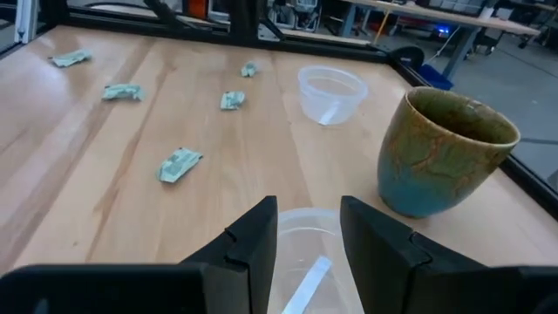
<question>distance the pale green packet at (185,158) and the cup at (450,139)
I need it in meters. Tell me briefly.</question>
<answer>Roughly 0.251 m.</answer>
